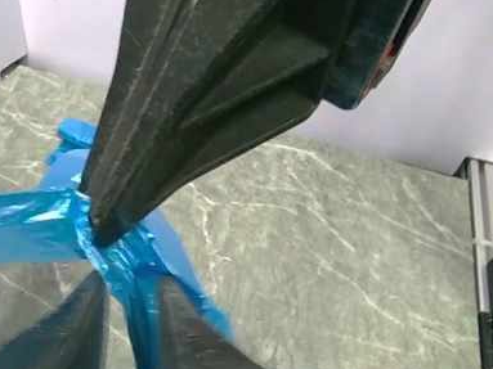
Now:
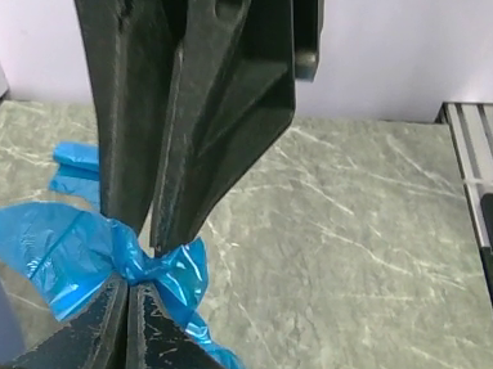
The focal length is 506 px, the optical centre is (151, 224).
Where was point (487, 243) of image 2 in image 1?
[487, 309]
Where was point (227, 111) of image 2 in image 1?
moved
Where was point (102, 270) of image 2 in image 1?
moved
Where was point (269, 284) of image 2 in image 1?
[254, 307]
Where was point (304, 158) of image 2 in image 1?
[314, 185]
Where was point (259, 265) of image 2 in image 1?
[248, 284]
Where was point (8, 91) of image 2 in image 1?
[25, 57]
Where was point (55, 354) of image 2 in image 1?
on the gripper
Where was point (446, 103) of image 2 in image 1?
[468, 158]
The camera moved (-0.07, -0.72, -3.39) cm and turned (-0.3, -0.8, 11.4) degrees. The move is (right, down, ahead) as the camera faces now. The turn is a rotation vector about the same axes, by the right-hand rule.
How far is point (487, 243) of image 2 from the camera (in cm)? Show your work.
In image 1: (487, 309)
Lens distortion: too large to triangulate
Estimated depth ~ 57.9 cm
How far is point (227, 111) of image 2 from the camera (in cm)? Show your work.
In image 1: it moved, so can't triangulate
Estimated depth ~ 15.9 cm
